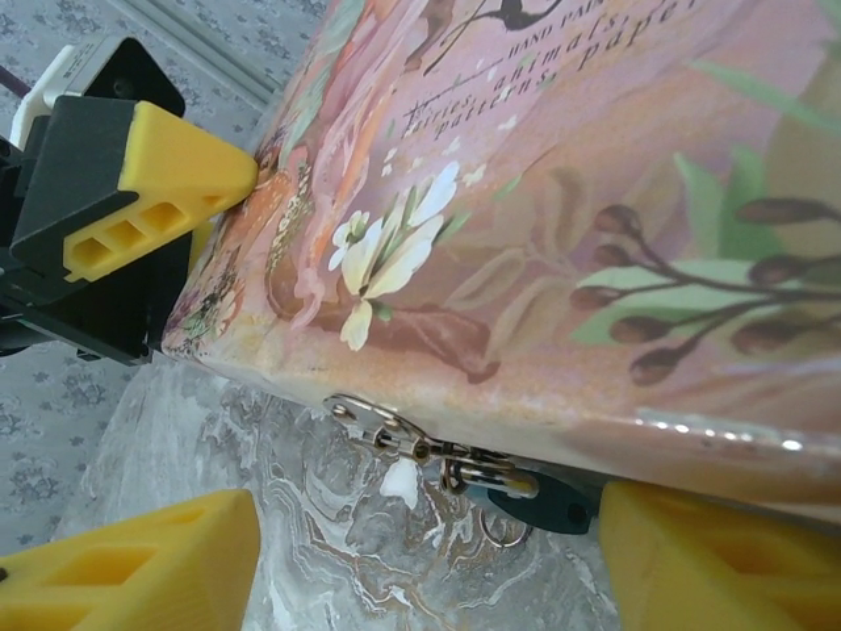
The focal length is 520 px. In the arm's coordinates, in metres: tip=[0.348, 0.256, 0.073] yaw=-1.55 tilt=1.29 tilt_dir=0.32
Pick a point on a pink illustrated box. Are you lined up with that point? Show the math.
Pink illustrated box: pixel (552, 224)
Spot straight below the gripper: (591, 567)
Error right in the image ≈ 0.050 m, ignoring height (the point only appears left of the landing spot because of the viewpoint)
Error up in the image ≈ 0.012 m
Image right, in the arm's axes = (cos(yaw), sin(yaw)) = (cos(-1.55), sin(-1.55)) = (0.021, -1.000)
Image up, in the arm's axes = (-sin(yaw), cos(yaw)) = (1.000, 0.021)
Move = error right × image right + error up × image up = 0.050 × (0.021, -1.000) + 0.012 × (1.000, 0.021) = (0.013, -0.050) m
Goal = tip + move = (0.348, 0.256) + (0.013, -0.050) = (0.361, 0.206) m
Length of the move = √(0.013² + (-0.050)²) = 0.052 m
Lined up (within 0.02 m)? 0.052 ≥ 0.02, so no
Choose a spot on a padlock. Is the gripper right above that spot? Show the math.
Padlock: pixel (551, 500)
Spot straight below the gripper: (591, 567)
Error right in the image ≈ 0.009 m, ignoring height (the point only appears left of the landing spot because of the viewpoint)
Error up in the image ≈ 0.007 m
Image right, in the arm's axes = (cos(yaw), sin(yaw)) = (cos(-1.55), sin(-1.55)) = (0.021, -1.000)
Image up, in the arm's axes = (-sin(yaw), cos(yaw)) = (1.000, 0.021)
Move = error right × image right + error up × image up = 0.009 × (0.021, -1.000) + 0.007 × (1.000, 0.021) = (0.007, -0.009) m
Goal = tip + move = (0.348, 0.256) + (0.007, -0.009) = (0.355, 0.247) m
Length of the move = √(0.007² + (-0.009)²) = 0.011 m
Lined up (within 0.02 m)? 0.011 < 0.02, so yes
